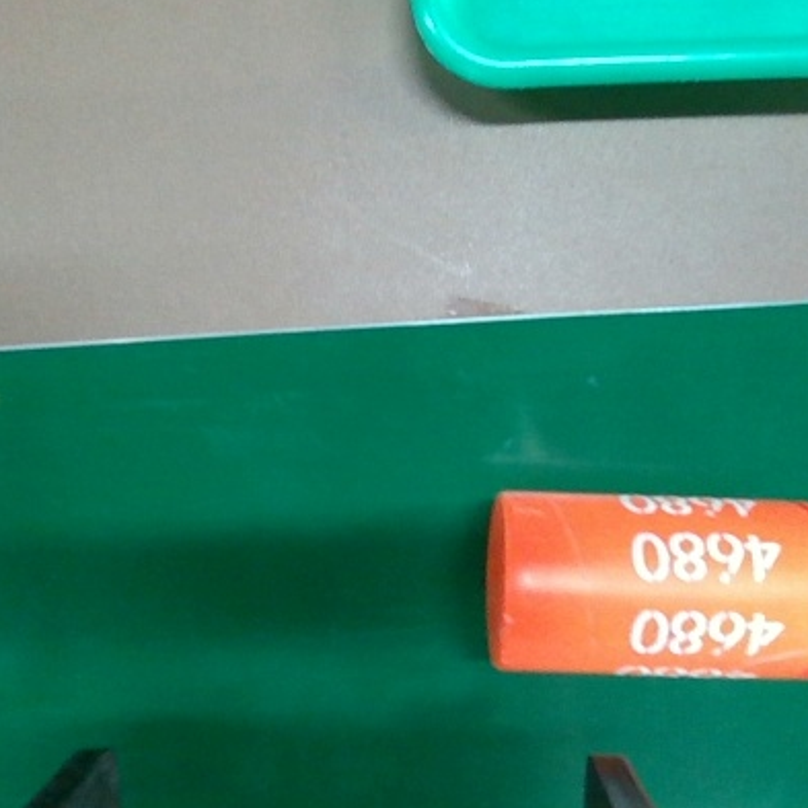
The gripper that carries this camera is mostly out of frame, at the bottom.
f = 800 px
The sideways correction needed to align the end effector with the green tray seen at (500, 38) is 4.2 cm to the right.
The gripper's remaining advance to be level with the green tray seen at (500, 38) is 13.0 cm.
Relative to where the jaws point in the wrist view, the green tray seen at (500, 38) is 19.9 cm up.
